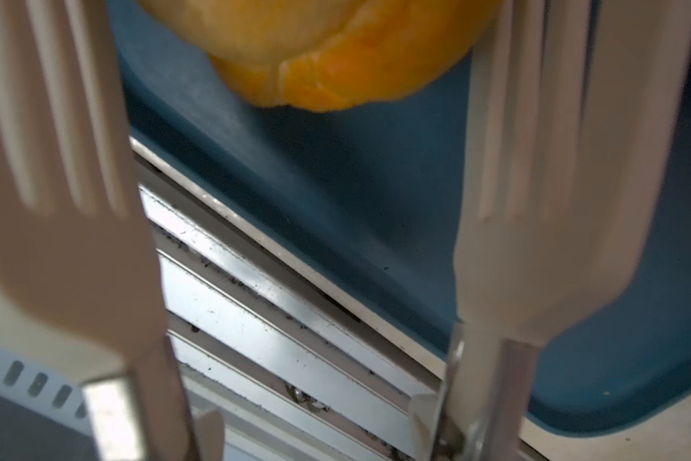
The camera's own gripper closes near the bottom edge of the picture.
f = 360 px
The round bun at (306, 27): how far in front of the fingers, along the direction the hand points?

approx. 0.6 cm

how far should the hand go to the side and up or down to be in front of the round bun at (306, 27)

0.2 cm to the left, 9.2 cm up

